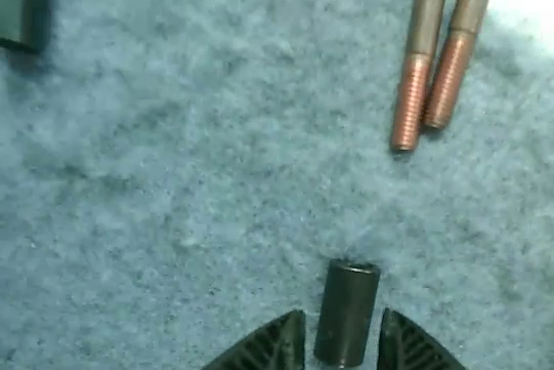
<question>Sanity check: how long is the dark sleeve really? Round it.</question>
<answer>4 cm</answer>
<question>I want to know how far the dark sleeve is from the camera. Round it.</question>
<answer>15 cm</answer>
